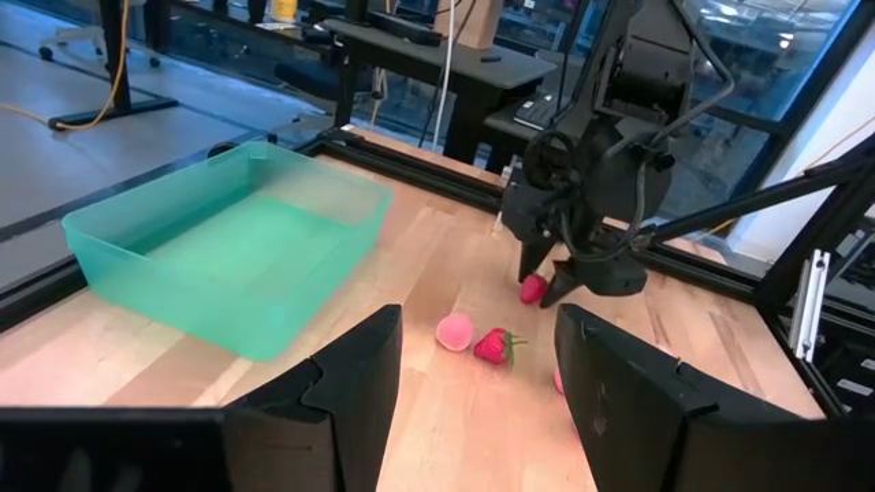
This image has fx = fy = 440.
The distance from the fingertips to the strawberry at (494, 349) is 0.305 m.
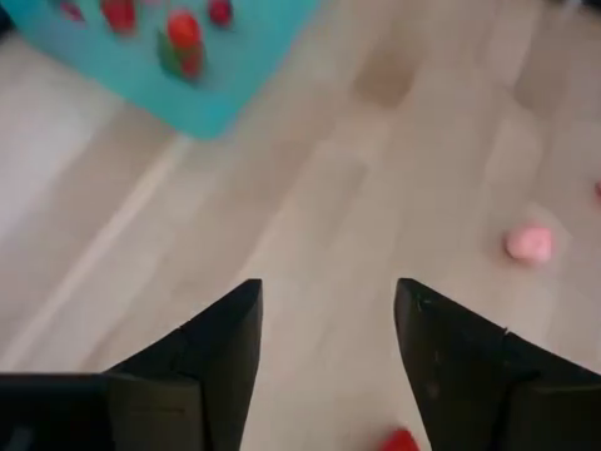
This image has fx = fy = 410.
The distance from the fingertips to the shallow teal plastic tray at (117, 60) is 0.234 m.
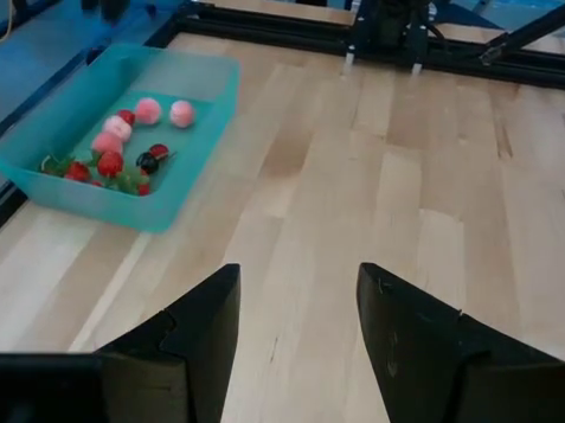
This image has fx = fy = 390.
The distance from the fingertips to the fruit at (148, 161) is 0.380 m.
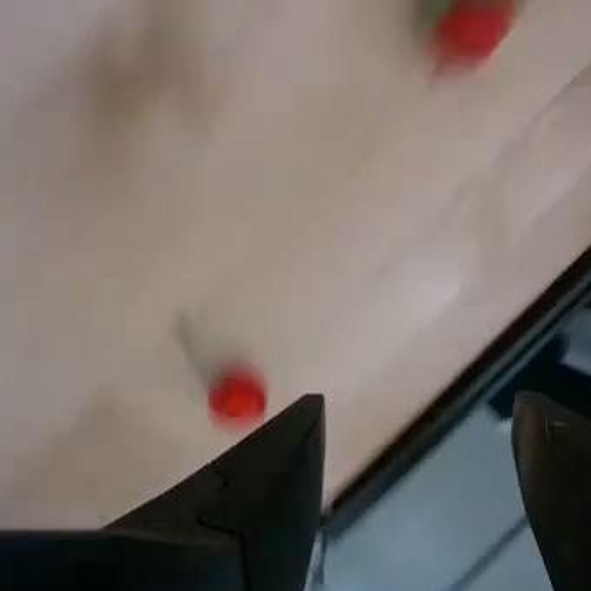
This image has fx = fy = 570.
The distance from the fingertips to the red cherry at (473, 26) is 0.167 m.
